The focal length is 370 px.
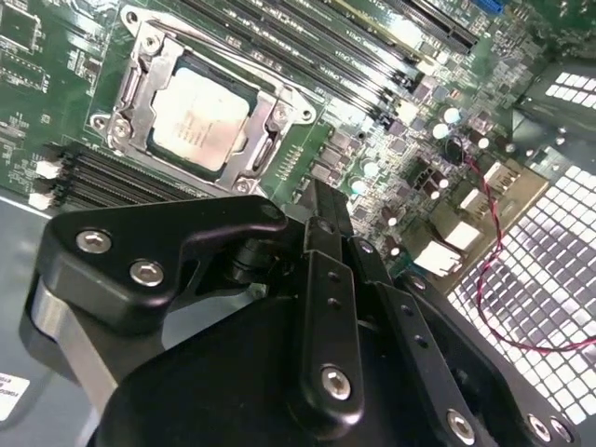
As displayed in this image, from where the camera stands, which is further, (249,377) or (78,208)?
(78,208)

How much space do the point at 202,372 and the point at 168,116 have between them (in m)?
0.156

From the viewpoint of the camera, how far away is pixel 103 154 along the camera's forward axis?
0.670ft

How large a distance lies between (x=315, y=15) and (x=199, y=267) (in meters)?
0.137

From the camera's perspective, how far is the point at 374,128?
0.203 metres

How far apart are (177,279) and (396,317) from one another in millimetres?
53

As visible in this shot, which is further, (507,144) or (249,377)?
(507,144)

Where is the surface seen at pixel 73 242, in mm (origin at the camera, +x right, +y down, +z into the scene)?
(-43, 4, 70)

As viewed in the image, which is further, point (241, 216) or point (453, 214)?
point (453, 214)

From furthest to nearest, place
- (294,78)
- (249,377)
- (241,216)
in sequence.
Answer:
(294,78), (241,216), (249,377)

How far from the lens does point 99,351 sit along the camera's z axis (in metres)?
0.065

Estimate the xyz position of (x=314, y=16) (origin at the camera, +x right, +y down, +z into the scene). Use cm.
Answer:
(0.8, -9.7, 17.3)

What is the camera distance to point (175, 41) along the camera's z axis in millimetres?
174

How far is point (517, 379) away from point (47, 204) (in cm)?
22.5

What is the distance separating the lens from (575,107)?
6.44 inches

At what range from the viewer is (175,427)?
5.3cm

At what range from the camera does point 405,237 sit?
0.762 feet

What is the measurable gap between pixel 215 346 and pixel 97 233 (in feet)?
0.110

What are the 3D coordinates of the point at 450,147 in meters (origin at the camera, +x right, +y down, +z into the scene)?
(0.086, -0.041, 0.206)

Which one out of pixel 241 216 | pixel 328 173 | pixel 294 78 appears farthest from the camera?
pixel 328 173

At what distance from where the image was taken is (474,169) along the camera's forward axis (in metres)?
0.192

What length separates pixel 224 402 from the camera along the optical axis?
0.061 m

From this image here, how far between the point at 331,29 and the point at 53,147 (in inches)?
5.95
